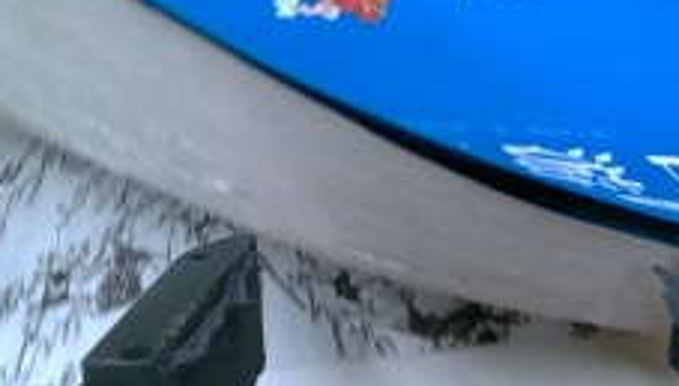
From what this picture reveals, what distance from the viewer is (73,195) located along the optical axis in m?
0.20

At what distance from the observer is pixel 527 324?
0.16 metres

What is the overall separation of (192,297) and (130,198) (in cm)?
12.2

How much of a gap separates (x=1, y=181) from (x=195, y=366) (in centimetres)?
15.7

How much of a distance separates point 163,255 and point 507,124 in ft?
0.32

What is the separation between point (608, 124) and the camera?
0.527 ft

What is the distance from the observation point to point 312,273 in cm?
17.2

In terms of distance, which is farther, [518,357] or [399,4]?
[399,4]

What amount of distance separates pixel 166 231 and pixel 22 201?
0.154 ft

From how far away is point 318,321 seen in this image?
6.45 inches

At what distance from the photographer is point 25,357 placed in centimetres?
16.8

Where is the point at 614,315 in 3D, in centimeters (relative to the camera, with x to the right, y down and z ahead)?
(5.8, 2.6, 13.0)

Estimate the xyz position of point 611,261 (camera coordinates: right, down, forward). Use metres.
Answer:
(0.056, 0.014, 0.128)

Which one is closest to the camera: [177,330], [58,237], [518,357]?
[177,330]

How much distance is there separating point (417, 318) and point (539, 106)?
0.06 m

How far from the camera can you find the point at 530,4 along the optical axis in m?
0.19

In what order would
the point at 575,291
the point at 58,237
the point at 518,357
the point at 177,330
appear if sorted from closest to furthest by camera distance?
the point at 177,330 < the point at 575,291 < the point at 518,357 < the point at 58,237

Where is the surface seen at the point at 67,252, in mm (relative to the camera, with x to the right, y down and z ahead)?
(-73, 17, 185)

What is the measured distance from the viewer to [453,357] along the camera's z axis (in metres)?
0.15

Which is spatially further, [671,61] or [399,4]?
[399,4]

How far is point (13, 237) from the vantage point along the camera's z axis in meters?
0.19

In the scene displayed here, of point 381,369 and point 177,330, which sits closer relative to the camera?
point 177,330

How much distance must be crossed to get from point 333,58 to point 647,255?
0.10 meters
